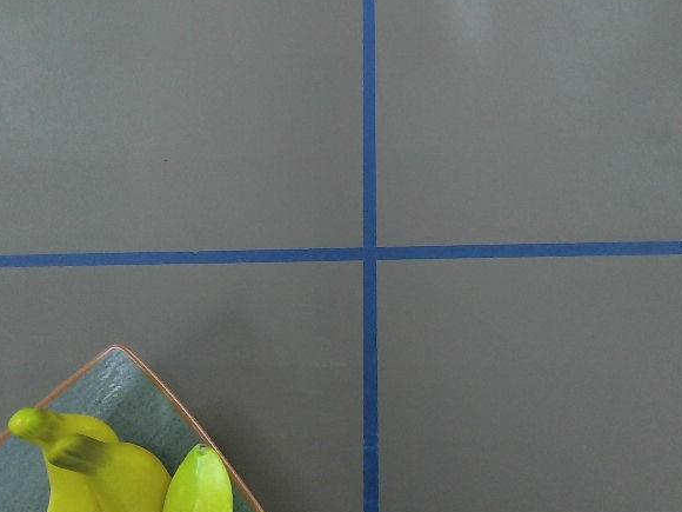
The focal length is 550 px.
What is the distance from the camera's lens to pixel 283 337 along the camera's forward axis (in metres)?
0.397

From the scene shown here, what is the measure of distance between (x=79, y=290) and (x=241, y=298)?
0.129m

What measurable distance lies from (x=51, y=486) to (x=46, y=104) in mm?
322

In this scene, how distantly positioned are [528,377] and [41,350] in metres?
0.358

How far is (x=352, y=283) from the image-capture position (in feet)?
1.326

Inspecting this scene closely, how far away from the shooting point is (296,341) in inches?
15.57

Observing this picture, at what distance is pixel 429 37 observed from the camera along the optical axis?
1.502ft

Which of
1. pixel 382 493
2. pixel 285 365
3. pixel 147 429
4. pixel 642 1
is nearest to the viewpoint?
pixel 147 429

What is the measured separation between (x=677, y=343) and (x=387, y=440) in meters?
0.210

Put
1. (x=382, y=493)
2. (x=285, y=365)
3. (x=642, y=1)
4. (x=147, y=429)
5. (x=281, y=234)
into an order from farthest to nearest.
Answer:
(x=642, y=1), (x=281, y=234), (x=285, y=365), (x=382, y=493), (x=147, y=429)

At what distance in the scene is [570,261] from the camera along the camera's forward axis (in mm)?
392

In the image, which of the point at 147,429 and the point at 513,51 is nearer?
the point at 147,429

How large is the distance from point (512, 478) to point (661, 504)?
0.310 ft

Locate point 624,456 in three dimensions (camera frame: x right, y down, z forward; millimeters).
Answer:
(187, 132, 353)

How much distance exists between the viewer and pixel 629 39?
43.9 centimetres

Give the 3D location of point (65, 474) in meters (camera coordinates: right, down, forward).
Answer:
(-0.156, 0.124, 0.307)

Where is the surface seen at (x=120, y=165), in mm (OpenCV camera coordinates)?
(-181, -74, 452)

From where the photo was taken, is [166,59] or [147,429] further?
[166,59]

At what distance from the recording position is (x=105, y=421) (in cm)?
34.3

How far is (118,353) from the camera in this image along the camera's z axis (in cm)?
33.9

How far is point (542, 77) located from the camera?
1.434 ft

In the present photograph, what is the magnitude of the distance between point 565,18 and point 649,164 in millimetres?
142

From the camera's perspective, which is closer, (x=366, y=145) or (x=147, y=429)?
(x=147, y=429)
